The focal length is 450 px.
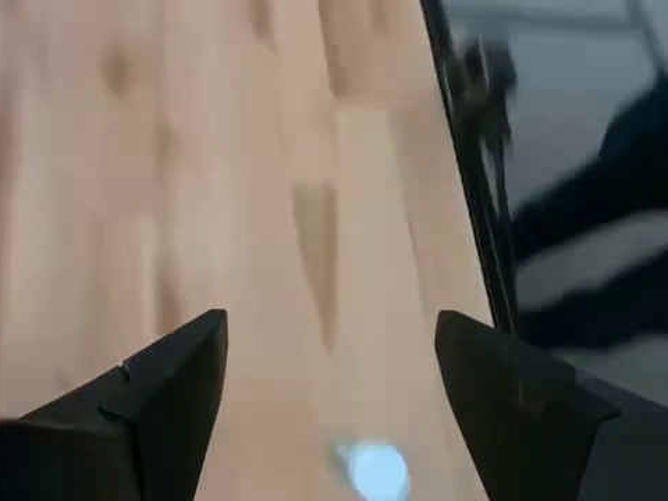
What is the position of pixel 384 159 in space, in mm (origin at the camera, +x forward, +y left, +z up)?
(359, -39, 72)

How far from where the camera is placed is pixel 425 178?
363mm

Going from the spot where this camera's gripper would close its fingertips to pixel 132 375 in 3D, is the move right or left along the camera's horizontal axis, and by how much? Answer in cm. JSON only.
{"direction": "left", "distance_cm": 3.3}

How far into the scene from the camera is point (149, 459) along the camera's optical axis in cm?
5.9

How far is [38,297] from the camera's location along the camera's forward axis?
10.26 inches

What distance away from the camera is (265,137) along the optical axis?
0.34 metres

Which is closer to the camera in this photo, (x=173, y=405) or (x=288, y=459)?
(x=173, y=405)

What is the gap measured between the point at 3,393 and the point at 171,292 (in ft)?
0.36

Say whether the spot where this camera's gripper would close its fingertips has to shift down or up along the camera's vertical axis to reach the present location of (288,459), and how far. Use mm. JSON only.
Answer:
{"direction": "down", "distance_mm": 109}

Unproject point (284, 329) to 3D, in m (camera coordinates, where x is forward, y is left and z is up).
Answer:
(0.297, 0.033, -0.052)

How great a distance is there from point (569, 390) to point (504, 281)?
30.0cm

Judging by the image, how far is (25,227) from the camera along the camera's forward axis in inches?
10.63

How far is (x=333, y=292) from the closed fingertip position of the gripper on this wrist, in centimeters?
20.4

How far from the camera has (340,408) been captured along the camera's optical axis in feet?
0.96

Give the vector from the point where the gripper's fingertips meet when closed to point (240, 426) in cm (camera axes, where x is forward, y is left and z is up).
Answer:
(16.1, 5.9, -8.8)

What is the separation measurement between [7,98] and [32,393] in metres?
0.20

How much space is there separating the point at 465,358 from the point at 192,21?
356mm

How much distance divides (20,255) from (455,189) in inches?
12.36

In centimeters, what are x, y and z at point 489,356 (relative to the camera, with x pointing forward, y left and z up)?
(8.5, -2.9, -2.0)

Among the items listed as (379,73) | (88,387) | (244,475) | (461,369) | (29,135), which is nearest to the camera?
(88,387)

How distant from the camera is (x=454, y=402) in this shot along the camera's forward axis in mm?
99

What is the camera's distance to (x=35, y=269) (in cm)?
26.5

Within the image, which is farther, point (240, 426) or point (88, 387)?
point (240, 426)

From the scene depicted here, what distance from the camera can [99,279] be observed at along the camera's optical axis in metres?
0.27

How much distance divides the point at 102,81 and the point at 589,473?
35.7cm

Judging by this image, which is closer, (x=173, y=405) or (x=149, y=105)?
(x=173, y=405)

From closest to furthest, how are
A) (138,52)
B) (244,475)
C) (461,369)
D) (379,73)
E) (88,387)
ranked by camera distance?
(88,387)
(461,369)
(244,475)
(138,52)
(379,73)
